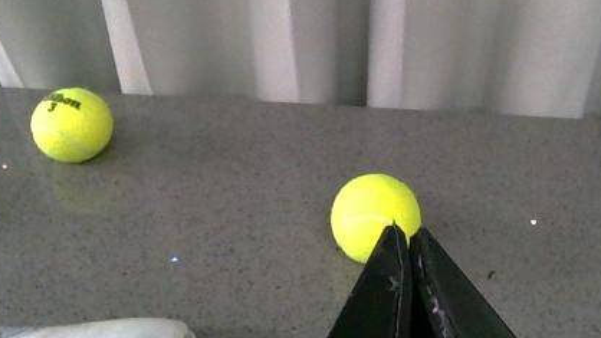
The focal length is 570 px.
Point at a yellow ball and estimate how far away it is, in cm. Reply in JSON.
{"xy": [374, 207], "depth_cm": 40.8}
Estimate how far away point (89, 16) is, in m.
0.642
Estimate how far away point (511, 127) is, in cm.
60.7
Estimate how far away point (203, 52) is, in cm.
64.9
